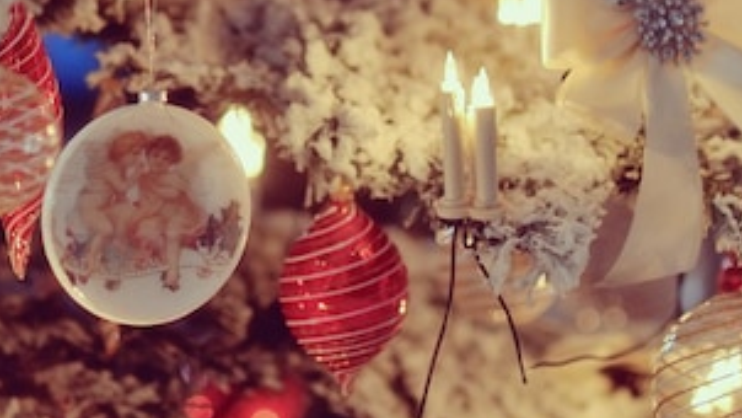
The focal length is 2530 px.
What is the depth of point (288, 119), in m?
1.028
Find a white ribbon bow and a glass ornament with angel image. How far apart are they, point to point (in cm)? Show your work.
White ribbon bow: pixel (654, 70), depth ~ 101.7 cm
Glass ornament with angel image: pixel (146, 215), depth ~ 92.0 cm
Gap across the image ~ 20.2 cm
Depth gap = 101.7 - 92.0 = 9.7 cm
Total distance = sqrt(gap across the image**2 + depth gap**2) = sqrt(20.2**2 + 9.7**2) = 22.4 cm
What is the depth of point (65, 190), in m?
0.909
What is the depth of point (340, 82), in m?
1.035
